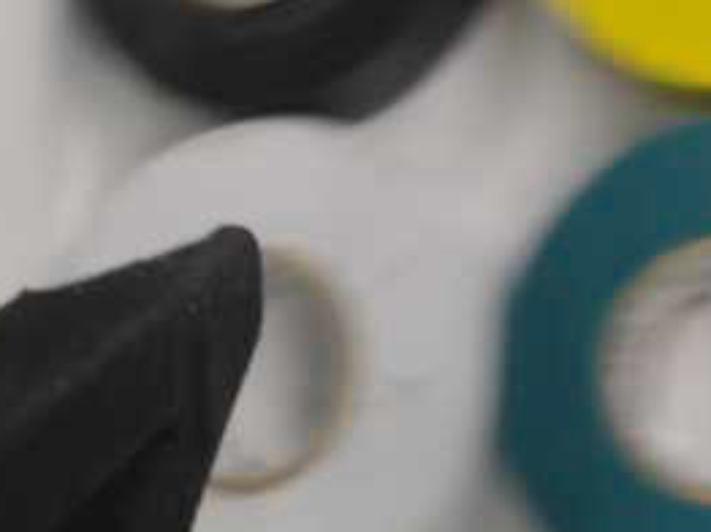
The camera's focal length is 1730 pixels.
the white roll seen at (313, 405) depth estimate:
0.271 m.
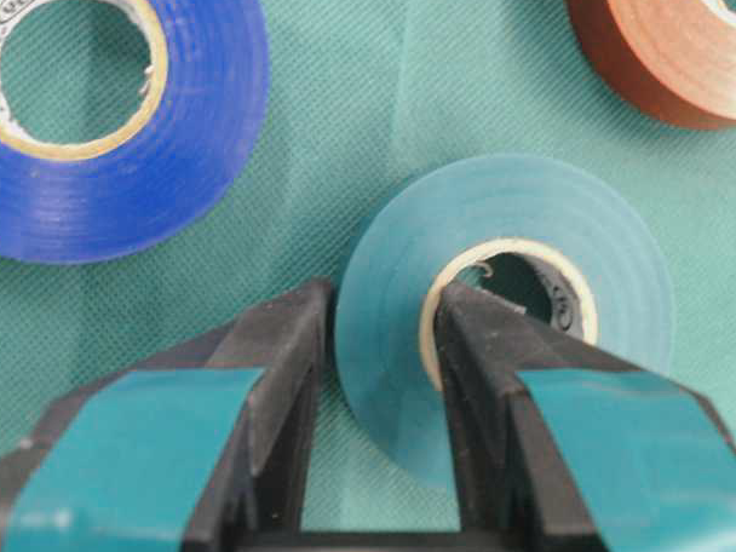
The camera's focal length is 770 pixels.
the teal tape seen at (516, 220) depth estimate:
0.150 m.
